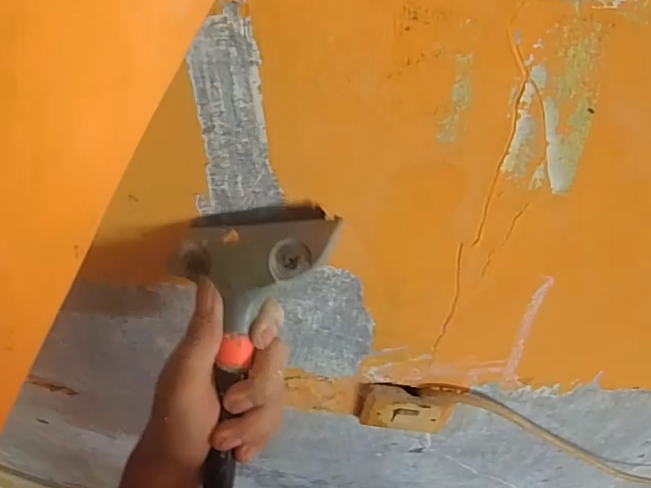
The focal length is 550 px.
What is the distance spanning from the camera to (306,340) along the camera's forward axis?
1.352 ft

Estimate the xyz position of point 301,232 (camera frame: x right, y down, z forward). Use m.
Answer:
(-0.013, -0.006, 0.292)

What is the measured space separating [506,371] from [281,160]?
0.858 ft

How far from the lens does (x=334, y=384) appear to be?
46.6 cm

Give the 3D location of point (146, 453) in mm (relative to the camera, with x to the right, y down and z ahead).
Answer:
(-102, 127, 298)

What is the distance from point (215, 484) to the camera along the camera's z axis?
0.305 metres

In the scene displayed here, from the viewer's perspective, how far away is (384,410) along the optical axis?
46.8 centimetres

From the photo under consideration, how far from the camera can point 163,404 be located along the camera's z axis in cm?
28.4

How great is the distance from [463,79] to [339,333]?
0.728 ft

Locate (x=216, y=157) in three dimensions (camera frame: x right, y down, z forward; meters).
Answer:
(-0.057, -0.046, 0.280)

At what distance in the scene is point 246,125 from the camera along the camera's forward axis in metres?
0.260

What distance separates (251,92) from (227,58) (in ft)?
0.068

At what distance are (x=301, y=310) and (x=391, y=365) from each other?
0.097m

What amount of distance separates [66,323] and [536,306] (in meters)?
0.402

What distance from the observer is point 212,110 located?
0.835ft

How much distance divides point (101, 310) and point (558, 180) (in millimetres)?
362

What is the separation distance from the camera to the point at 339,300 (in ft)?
1.201

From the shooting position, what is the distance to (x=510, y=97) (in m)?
0.230
